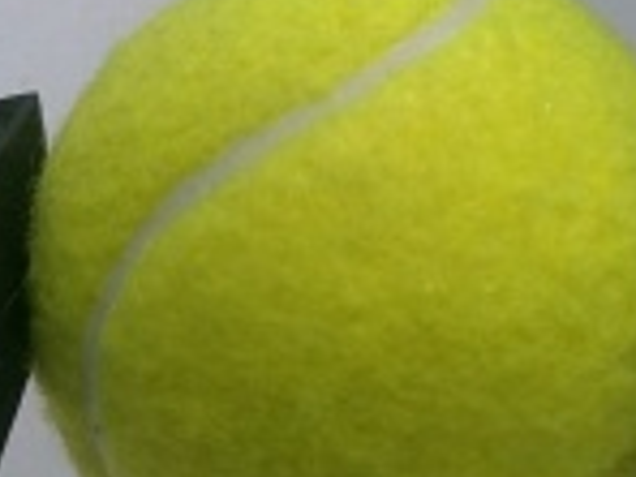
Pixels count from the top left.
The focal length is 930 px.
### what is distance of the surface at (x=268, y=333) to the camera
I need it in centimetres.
7.7 centimetres

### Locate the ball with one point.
(x=371, y=281)

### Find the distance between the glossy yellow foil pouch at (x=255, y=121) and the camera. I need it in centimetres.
I can't answer that: there isn't a glossy yellow foil pouch in the photo.

